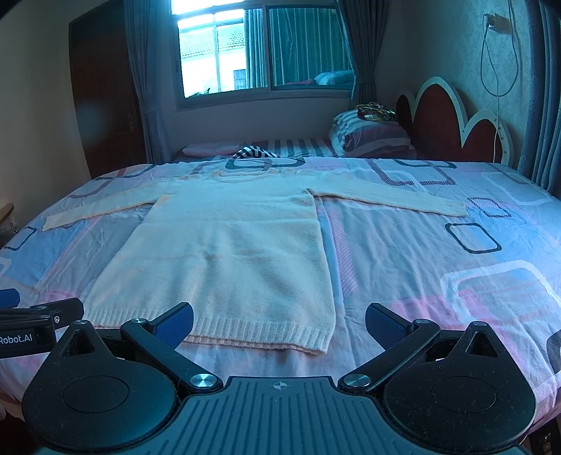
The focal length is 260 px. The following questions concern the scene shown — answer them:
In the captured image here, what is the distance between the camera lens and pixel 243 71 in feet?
6.708

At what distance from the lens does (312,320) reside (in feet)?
0.951

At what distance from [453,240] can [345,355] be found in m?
0.325

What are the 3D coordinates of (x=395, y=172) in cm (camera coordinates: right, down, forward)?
(34.1, -20.7, 70.5)

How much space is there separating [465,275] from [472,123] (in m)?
1.208

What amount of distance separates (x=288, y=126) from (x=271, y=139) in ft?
0.608

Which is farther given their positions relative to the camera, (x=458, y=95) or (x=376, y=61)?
(x=376, y=61)

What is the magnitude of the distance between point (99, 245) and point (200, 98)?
206.7cm

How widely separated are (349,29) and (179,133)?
1.770 metres

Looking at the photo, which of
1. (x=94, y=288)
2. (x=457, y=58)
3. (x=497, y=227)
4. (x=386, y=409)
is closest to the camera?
(x=386, y=409)

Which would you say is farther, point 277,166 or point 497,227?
point 277,166

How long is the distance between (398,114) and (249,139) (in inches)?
52.51

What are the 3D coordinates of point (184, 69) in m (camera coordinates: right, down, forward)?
(-0.916, -1.651, 1.975)

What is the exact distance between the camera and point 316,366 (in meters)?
0.246

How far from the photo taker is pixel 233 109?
6.694 ft

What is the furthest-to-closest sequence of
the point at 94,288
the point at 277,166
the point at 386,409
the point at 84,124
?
1. the point at 84,124
2. the point at 277,166
3. the point at 94,288
4. the point at 386,409

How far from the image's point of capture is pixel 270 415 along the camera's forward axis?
4.6cm

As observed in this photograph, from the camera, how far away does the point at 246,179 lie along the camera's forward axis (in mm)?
676

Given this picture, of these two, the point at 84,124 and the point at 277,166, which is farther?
the point at 84,124

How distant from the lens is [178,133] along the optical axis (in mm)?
2127

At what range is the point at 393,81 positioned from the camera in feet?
5.958

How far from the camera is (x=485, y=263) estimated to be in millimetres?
350

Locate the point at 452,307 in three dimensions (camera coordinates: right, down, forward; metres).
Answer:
(0.231, 0.088, 0.289)
